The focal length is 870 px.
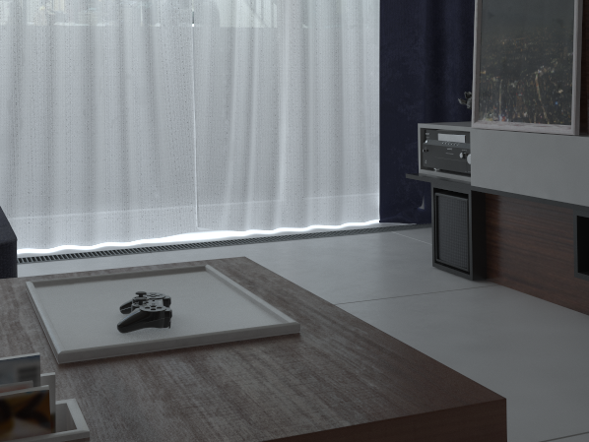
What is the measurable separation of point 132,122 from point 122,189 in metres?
0.28

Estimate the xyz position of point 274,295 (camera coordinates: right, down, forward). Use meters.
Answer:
(-0.03, 0.11, 1.34)

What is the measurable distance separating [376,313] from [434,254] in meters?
0.65

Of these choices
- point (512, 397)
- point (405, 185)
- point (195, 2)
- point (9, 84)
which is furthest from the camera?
point (405, 185)

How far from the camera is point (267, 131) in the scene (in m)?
3.85

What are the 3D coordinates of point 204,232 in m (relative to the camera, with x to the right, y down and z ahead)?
(-0.40, 0.05, 3.95)

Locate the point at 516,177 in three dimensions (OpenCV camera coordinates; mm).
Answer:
(672, -132, 2653)

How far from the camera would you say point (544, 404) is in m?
1.86

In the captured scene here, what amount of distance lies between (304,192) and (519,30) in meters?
1.54

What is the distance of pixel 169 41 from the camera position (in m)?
3.63

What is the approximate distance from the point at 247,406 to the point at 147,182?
9.40ft

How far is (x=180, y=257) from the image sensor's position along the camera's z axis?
341 centimetres

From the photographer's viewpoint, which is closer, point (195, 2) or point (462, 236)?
point (462, 236)

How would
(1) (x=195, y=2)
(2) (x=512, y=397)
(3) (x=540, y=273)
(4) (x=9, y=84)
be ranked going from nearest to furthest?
1. (2) (x=512, y=397)
2. (3) (x=540, y=273)
3. (4) (x=9, y=84)
4. (1) (x=195, y=2)

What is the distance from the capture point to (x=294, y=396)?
924 mm

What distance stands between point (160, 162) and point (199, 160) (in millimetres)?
182

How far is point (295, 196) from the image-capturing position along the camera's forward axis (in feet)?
12.9

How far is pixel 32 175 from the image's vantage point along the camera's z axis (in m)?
3.52

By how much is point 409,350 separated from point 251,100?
2.82m

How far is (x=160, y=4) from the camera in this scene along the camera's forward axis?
3.61 meters

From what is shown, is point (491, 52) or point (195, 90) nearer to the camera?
point (491, 52)

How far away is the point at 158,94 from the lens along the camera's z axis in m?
3.63

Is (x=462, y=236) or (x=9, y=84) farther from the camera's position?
(x=9, y=84)
